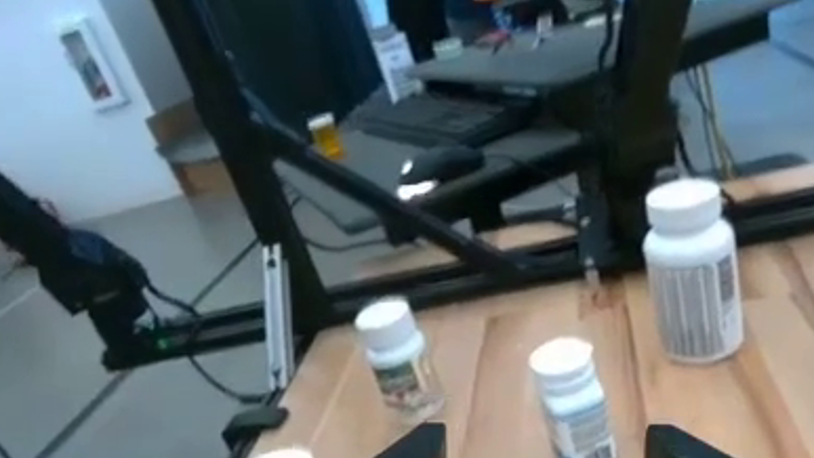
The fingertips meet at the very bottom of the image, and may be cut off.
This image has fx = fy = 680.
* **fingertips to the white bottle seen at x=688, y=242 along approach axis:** 37.4cm
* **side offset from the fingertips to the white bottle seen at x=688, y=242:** right by 12.8cm
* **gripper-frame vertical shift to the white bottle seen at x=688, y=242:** down by 5.3cm
